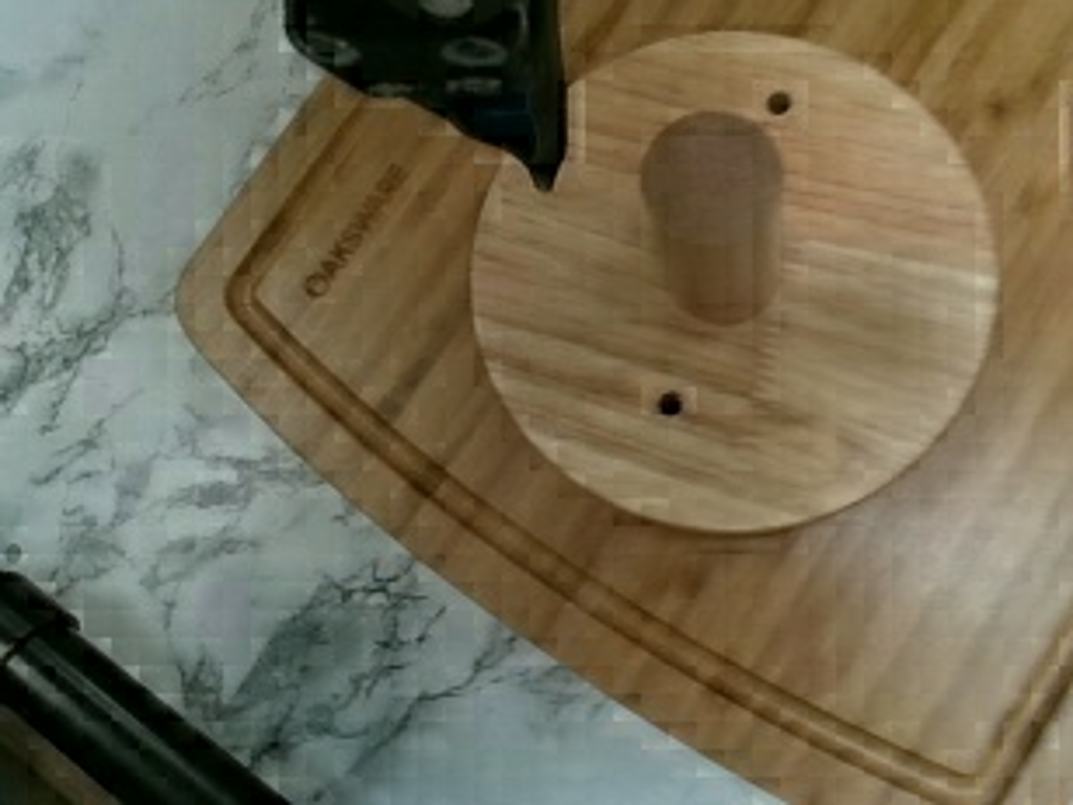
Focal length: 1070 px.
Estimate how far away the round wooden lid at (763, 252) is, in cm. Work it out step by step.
Physical span ≈ 13.9 cm
Endpoints: (571, 473), (903, 93)
Span in pixels = √((903 - 571)² + (473 - 93)²) = 505 px
Distance = focal length · physical span / span in pixels = 1070 · 13.9 / 505 = 29.5 cm
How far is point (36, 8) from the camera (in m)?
0.394
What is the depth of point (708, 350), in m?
0.288
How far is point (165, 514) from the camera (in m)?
0.345
